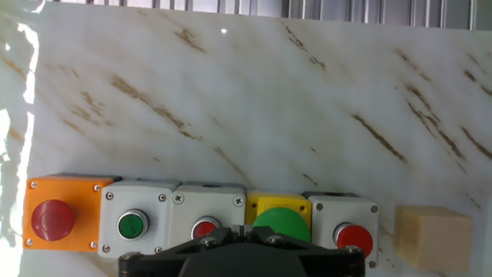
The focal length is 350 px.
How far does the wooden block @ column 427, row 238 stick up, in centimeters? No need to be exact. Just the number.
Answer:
7
